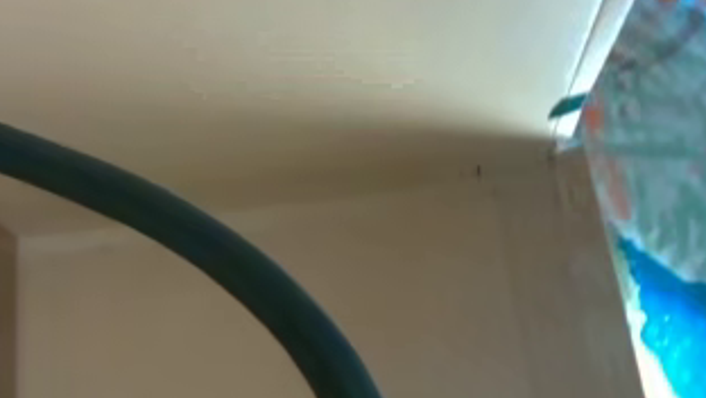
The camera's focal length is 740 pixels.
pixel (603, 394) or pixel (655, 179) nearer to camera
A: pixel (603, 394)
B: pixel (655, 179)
A
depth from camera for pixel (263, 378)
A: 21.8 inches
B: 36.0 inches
B
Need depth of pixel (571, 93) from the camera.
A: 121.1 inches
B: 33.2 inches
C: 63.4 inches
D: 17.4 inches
B
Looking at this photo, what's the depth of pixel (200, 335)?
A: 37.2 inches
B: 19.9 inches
A
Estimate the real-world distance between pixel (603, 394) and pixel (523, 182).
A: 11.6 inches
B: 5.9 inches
A
